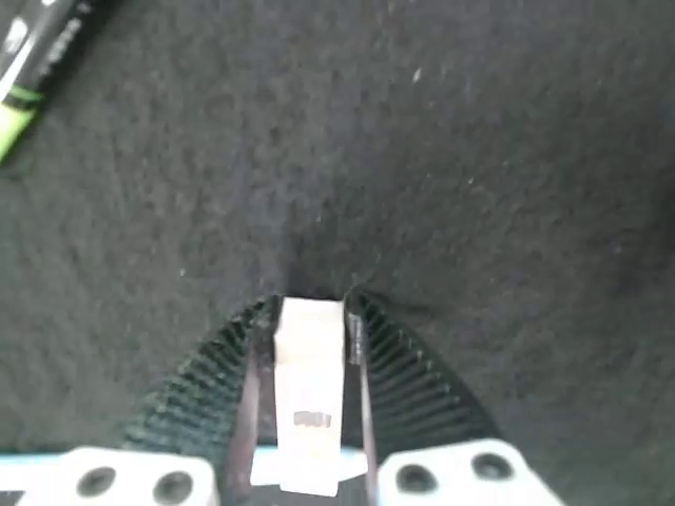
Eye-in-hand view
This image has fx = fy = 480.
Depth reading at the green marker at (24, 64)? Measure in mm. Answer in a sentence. Seen from the camera, the green marker at (24, 64) lies at a depth of 95 millimeters.
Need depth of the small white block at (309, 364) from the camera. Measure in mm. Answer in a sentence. The small white block at (309, 364) is at a depth of 118 millimeters.
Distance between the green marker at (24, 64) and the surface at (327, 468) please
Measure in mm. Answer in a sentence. The direct distance between the green marker at (24, 64) and the surface at (327, 468) works out to 125 millimeters.
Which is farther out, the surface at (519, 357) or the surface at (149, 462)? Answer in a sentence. Seen from the camera, of the surface at (519, 357) and the surface at (149, 462) the further one is the surface at (519, 357).
